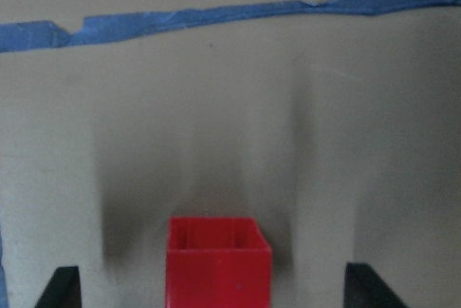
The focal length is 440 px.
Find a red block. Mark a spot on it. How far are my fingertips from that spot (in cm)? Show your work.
Where the fingertips would meet: pixel (210, 278), depth: about 16.0 cm
Red block: pixel (218, 278), depth: about 12.9 cm
Ahead = object depth - fingertip depth = 12.9 - 16.0 = -3.1 cm
Right of the fingertips: about 0.0 cm
Down from the fingertips: about -1.2 cm
Straight-line distance = sqrt(ahead^2 + right^2 + down^2) = sqrt((-3.1)^2 + 0.0^2 + (-1.2)^2) = 3.3 cm
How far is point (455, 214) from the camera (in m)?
0.160
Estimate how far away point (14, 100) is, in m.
0.158
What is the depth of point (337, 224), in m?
0.160
